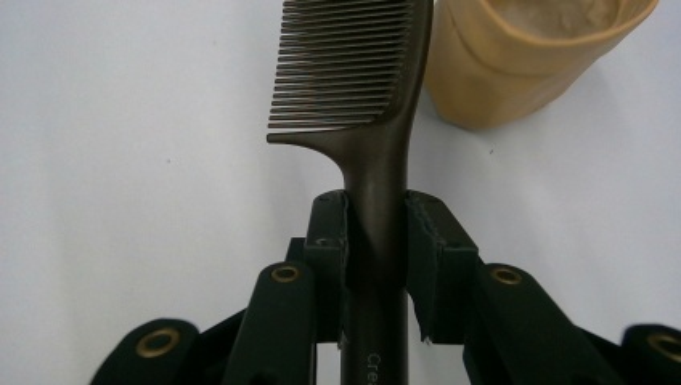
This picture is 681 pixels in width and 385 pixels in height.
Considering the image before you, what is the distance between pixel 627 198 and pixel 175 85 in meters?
0.260

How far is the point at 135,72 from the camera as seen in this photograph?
0.196 meters

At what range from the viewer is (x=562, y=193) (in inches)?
7.55

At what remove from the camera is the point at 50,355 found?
0.163m

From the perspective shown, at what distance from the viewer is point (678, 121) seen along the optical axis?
20.5 centimetres

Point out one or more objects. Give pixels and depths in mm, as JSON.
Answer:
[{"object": "comb", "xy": [362, 89], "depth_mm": 91}, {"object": "sack-shaped holder", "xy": [516, 72], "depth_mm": 135}]

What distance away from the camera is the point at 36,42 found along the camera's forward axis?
19.8 cm

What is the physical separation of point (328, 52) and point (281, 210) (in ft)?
0.338

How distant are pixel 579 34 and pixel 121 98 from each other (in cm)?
23.4

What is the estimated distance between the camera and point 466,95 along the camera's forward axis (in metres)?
0.160

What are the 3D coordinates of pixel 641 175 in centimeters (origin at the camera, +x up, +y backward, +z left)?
(0.9, -19.6, -17.1)

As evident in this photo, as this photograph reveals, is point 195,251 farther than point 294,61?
Yes

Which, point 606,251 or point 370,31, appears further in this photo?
point 606,251

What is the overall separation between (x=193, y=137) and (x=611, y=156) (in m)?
0.235

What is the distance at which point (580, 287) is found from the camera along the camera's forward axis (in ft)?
0.592

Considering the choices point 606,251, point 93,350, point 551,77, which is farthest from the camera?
point 606,251

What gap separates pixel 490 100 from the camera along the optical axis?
157 mm

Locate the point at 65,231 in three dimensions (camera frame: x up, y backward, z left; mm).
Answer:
(-20, -176, 140)
